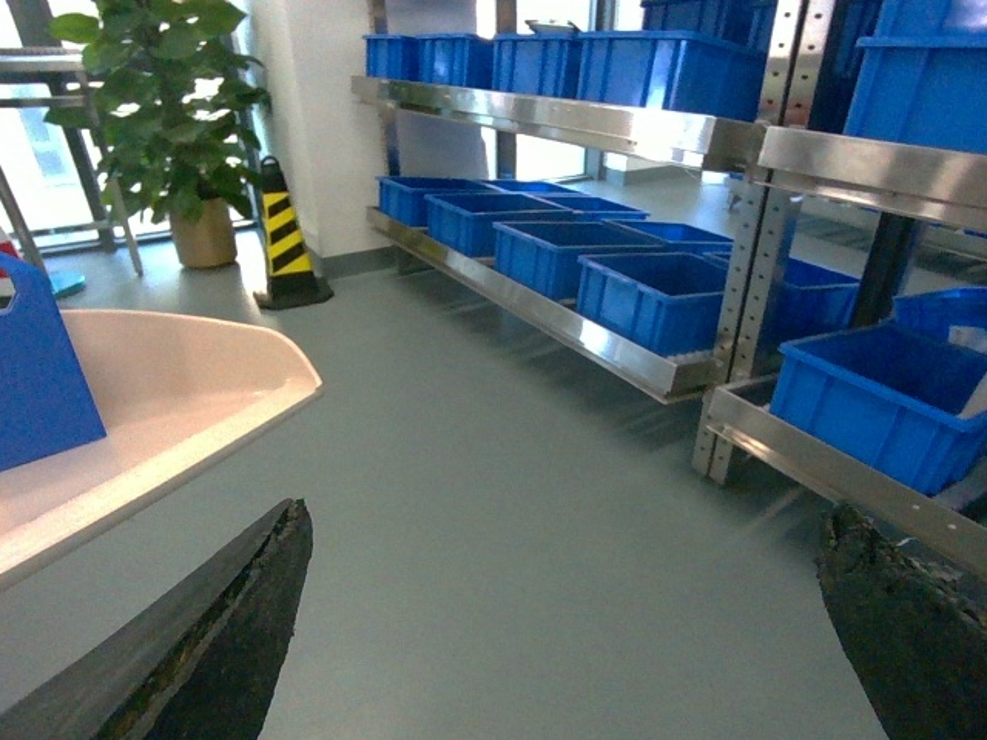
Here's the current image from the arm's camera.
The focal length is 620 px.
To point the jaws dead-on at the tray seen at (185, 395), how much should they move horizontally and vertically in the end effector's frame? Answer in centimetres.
16.4 left; 8.4 down
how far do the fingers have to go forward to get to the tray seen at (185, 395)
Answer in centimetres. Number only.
17.3
